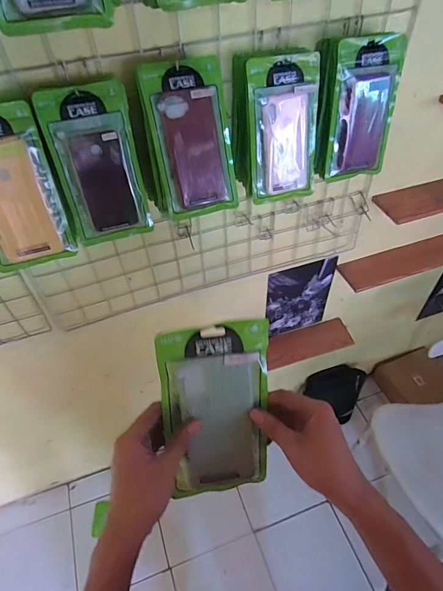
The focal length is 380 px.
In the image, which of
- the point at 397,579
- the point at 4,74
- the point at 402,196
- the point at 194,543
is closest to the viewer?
the point at 397,579

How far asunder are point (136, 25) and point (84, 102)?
0.414 ft

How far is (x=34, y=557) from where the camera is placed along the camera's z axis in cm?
128.2

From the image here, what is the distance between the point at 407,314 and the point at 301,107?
119.9 cm

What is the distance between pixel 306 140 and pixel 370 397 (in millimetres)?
1341

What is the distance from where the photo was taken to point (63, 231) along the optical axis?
55.6 cm

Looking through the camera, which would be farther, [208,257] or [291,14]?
[208,257]

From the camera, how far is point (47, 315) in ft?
2.64

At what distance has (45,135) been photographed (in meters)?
0.50

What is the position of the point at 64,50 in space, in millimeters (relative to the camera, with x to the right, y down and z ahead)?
(-205, -321, 499)

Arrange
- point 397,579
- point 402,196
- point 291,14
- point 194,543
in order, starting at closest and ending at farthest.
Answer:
point 397,579
point 291,14
point 402,196
point 194,543

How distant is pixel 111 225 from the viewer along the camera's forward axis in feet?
1.89

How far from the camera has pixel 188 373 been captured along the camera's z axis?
0.38 metres

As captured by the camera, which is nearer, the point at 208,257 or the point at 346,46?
the point at 346,46

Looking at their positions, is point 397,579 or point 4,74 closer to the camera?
point 397,579

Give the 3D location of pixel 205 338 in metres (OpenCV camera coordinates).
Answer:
(-0.016, 0.043, 0.377)

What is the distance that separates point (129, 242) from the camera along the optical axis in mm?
761

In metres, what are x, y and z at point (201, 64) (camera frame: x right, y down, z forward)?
(-0.027, -0.317, 0.522)

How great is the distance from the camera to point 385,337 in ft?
5.20

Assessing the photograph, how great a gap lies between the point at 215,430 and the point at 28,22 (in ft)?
1.50

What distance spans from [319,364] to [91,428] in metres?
0.90

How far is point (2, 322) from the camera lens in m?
0.79

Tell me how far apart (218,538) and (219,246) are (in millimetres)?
1001
